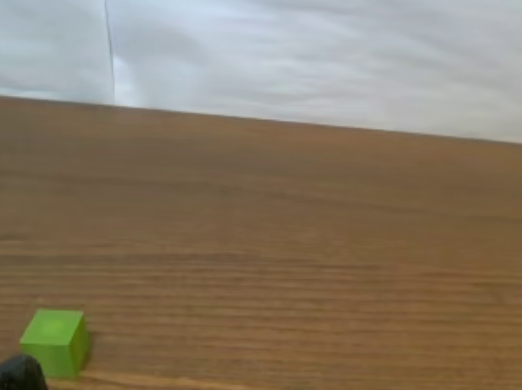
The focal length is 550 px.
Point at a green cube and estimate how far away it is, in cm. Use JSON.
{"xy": [54, 342], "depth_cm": 29.6}
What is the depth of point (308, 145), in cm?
59.0
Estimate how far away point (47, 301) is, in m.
0.36
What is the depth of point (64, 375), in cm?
30.5
